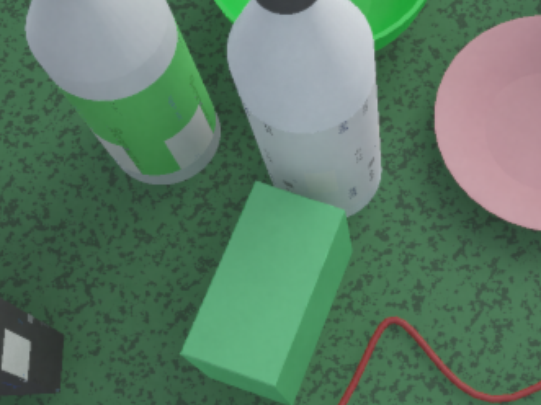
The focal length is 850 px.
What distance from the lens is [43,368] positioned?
1.619 feet

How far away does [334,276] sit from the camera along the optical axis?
19.18 inches

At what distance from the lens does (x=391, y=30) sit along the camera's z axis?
507mm

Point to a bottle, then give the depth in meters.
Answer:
[306, 77], 0.386 meters

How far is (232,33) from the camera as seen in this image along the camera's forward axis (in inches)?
16.17

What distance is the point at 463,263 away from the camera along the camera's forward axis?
507mm

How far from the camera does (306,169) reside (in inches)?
18.00

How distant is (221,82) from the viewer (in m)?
0.576

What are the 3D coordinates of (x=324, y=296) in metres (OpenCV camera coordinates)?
(0.030, 0.053, 0.477)

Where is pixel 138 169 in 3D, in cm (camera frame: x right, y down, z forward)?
(-7.7, -1.9, 53.5)

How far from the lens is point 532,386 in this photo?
1.541 feet
